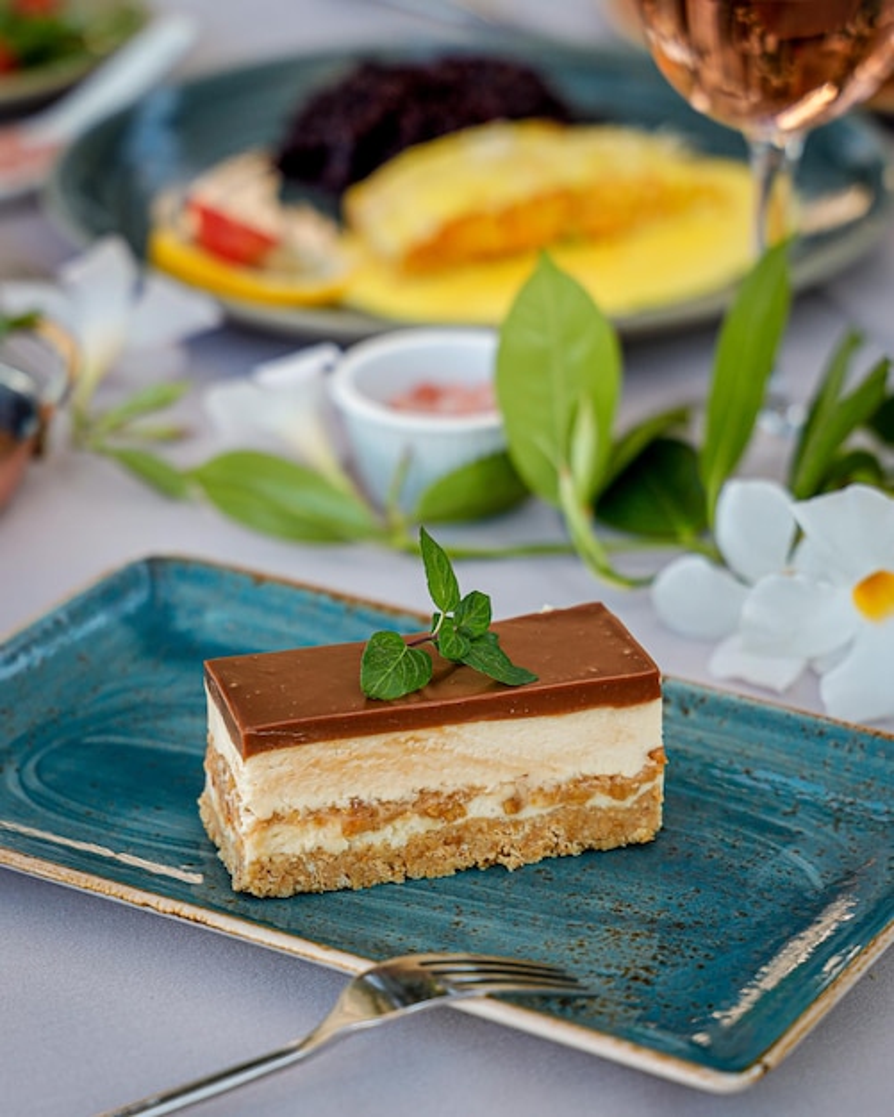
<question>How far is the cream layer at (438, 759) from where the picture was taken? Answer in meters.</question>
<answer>0.586 m</answer>
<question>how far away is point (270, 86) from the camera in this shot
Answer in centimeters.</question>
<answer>115.1 cm</answer>
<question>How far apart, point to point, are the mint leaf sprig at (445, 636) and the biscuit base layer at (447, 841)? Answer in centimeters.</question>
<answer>4.8 cm</answer>
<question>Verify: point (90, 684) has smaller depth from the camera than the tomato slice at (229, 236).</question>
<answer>yes</answer>
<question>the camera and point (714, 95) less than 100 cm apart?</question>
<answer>yes</answer>
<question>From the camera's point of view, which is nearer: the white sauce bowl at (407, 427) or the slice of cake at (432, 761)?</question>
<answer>the slice of cake</answer>
